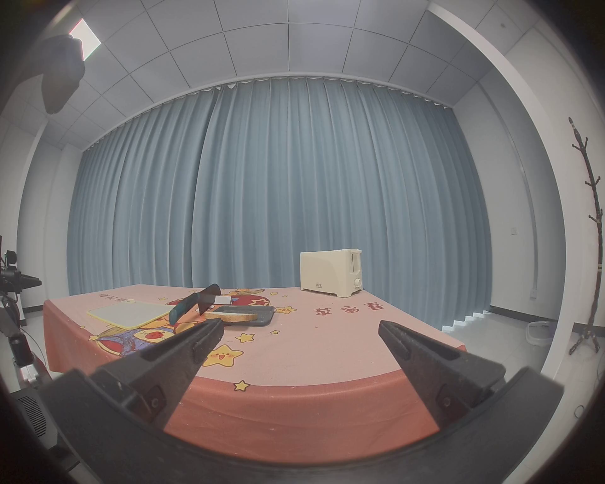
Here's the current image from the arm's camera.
> distance from point (x=371, y=284) to point (x=210, y=211), in m? Digits only.
1.44
> point (x=217, y=356) or point (x=306, y=230) nearer to camera
point (x=217, y=356)
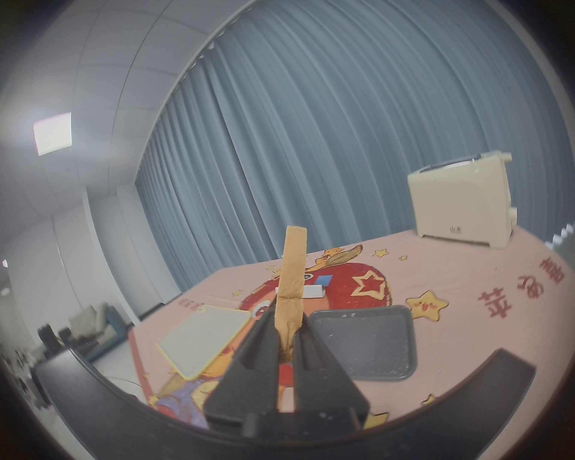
> distance from point (x=144, y=203) to point (x=216, y=169), in m? Digits only.
2.64
> point (x=264, y=254) or point (x=229, y=340) nearer to camera
point (x=229, y=340)
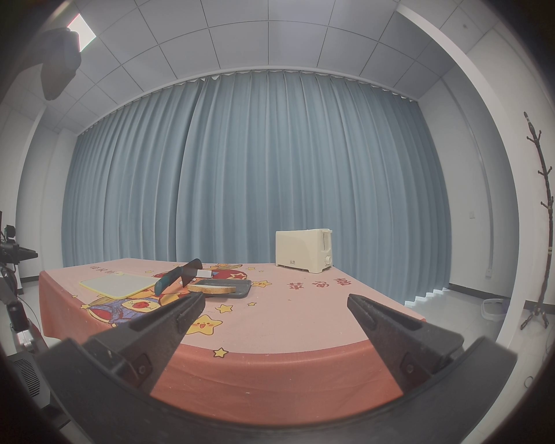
> distance from point (x=185, y=199) to point (x=193, y=99), in m? Digits only.
1.23
> point (x=185, y=199) or point (x=268, y=271) nearer to camera
point (x=268, y=271)
